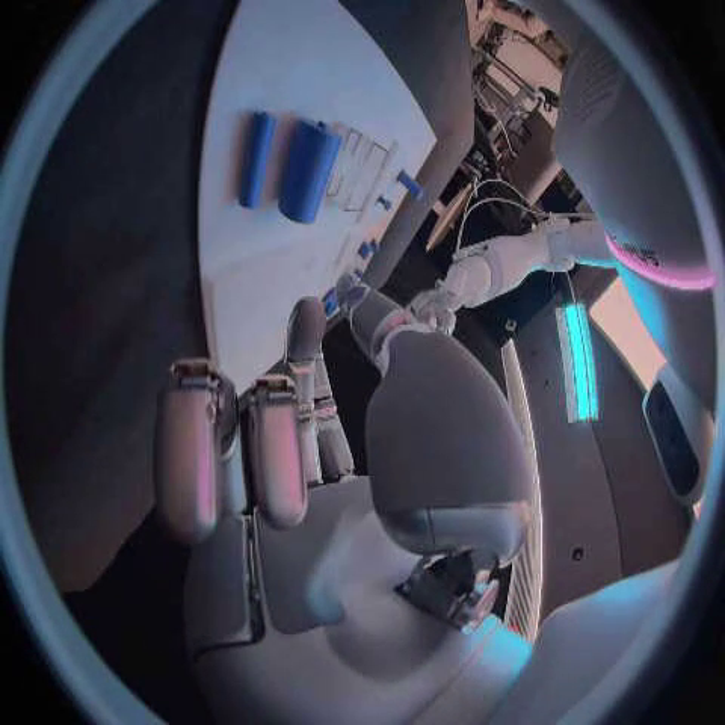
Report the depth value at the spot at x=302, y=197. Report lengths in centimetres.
Roughly 12.9 centimetres.

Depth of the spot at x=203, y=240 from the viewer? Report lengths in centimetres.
I'd estimate 10.5 centimetres.

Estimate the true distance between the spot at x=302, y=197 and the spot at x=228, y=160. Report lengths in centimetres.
Looks like 5.8 centimetres.

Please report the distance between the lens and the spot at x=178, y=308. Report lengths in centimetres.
Close to 12.0 centimetres.

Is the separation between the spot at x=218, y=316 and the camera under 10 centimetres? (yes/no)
No

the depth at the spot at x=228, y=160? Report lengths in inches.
Estimated at 3.3 inches.

